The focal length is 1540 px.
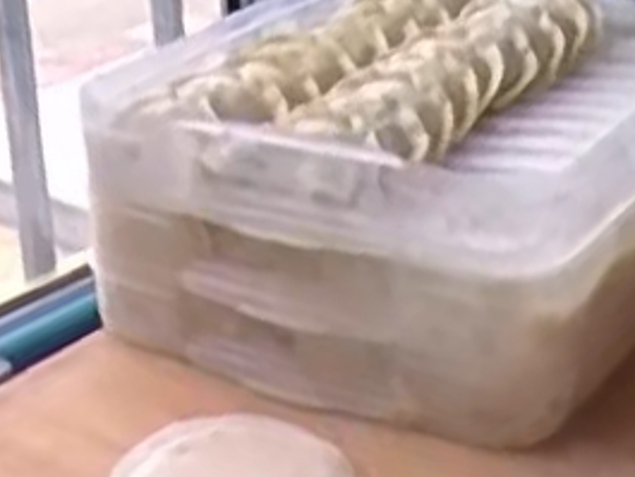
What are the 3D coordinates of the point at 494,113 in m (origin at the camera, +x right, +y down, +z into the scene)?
(0.071, -0.050, 0.611)

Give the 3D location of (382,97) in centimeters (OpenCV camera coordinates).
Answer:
(2.5, -5.4, 59.1)

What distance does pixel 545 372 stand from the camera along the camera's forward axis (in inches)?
19.67

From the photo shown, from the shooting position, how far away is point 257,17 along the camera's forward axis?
0.644 m

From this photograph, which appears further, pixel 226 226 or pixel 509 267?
pixel 226 226

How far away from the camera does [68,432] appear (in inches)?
21.22

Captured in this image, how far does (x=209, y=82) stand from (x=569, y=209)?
0.541ft

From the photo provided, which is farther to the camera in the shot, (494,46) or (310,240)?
(494,46)

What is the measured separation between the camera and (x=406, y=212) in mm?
498

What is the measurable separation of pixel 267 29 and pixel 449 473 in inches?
8.66

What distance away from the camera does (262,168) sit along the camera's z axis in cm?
53.4

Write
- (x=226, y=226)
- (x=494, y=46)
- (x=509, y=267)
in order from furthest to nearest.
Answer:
(x=494, y=46), (x=226, y=226), (x=509, y=267)

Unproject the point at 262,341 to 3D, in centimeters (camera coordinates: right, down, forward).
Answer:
(-1.9, 3.7, 55.8)

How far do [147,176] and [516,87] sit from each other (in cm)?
16.1

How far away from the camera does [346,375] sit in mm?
533

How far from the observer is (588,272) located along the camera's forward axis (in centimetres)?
50.6

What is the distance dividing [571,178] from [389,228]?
0.062 m

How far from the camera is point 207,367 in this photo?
568mm

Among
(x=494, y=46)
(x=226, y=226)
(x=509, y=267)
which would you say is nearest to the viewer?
(x=509, y=267)

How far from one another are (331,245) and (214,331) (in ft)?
0.230

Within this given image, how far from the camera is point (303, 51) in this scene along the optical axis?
0.632m

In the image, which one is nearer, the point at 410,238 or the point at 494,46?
the point at 410,238

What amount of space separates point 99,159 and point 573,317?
0.600 ft
